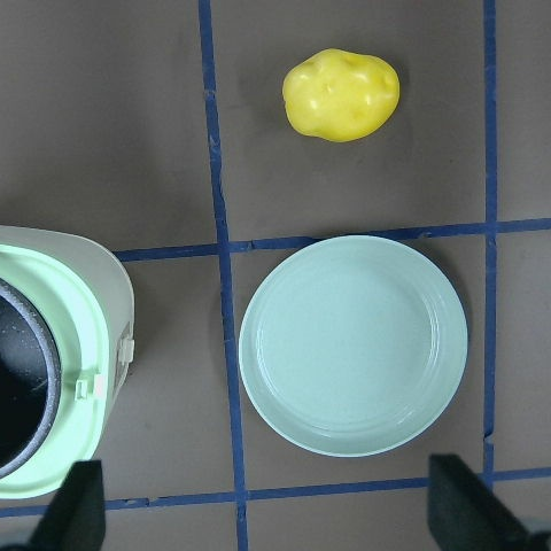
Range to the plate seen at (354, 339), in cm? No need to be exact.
Looks like 48 centimeters.
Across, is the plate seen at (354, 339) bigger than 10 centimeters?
yes
